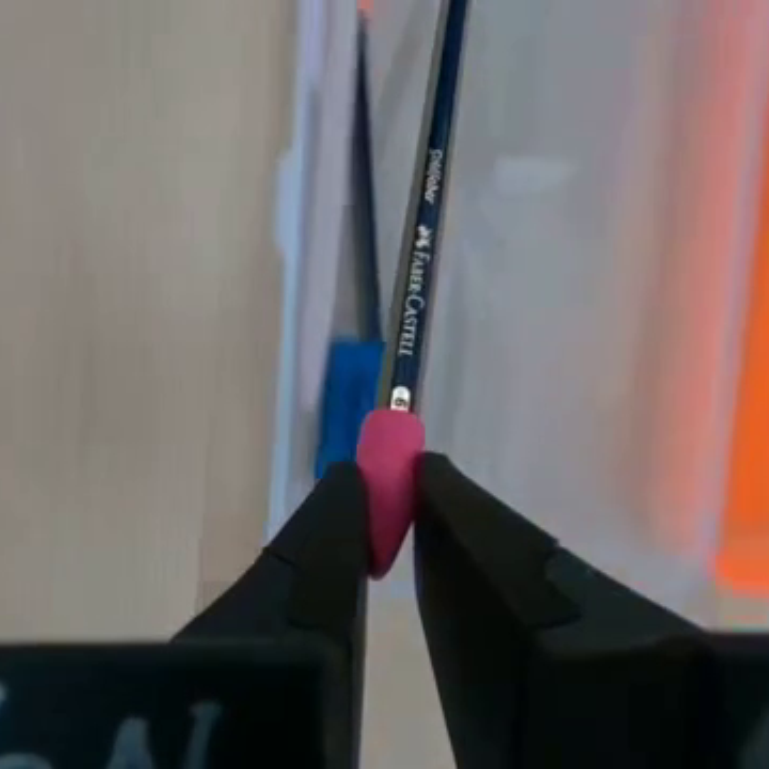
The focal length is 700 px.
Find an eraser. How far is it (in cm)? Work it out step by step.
Pixel: (391, 430)
Endpoints: (372, 575), (396, 410)
Size in the image = √((396 - 372)² + (575 - 410)²) = 167 px
Real size ≈ 2.4 cm
Depth = focal length × real size / size in the image = 700 × 2.4 / 167 = 10.1 cm
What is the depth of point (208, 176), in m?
0.21
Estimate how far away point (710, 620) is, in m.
0.24
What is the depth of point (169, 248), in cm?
21.2
